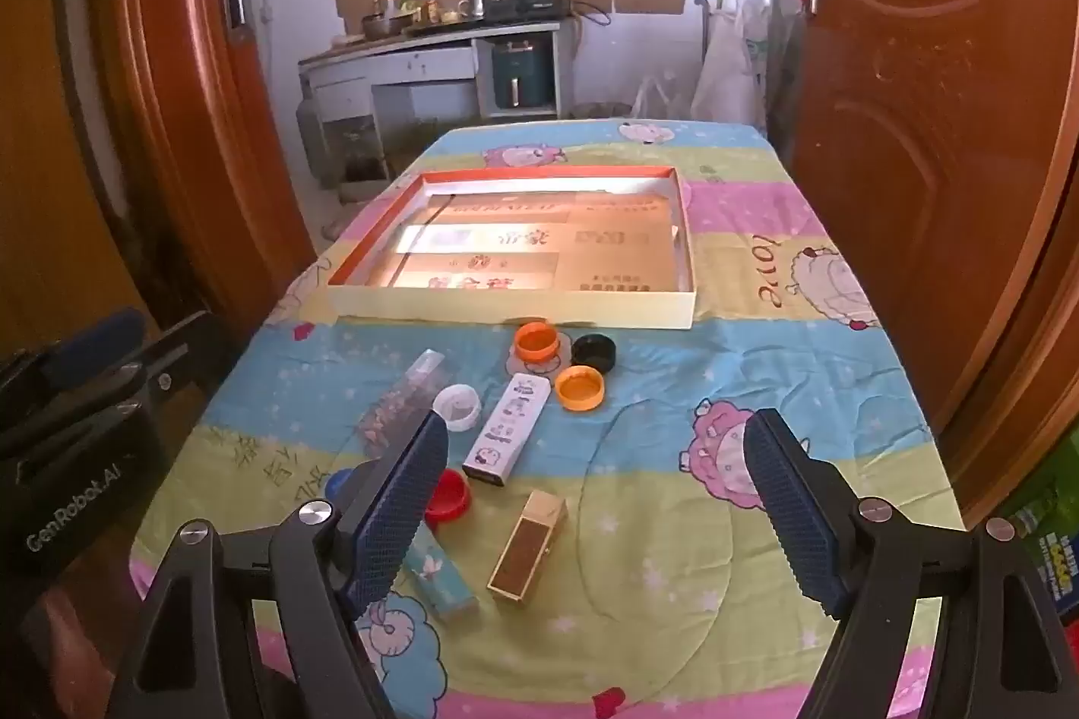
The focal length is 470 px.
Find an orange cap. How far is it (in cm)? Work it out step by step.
Location: (580, 385)
Edge pixels: (555, 388), (604, 388)
Apparent size = 604 - 555 = 49 px
True size ≈ 3.1 cm
Distance from the camera = focal length * true size / apparent size = 470 * 3.1 / 49 = 29.7 cm
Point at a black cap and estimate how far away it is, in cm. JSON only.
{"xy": [593, 351], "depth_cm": 31.4}
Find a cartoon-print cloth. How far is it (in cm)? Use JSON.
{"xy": [665, 632], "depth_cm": 17.4}
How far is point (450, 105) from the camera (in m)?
2.007
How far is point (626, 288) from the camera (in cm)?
38.1
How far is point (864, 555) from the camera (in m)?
0.062
